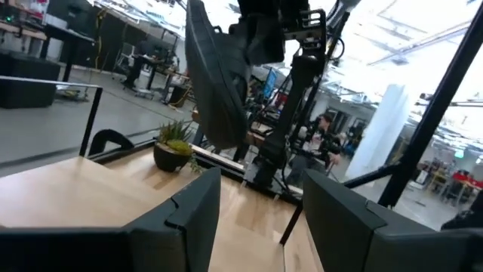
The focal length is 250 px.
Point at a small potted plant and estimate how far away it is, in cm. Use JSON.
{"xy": [173, 151], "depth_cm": 63.0}
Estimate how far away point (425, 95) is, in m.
3.743
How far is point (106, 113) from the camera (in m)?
3.776
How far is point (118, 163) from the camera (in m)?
0.582
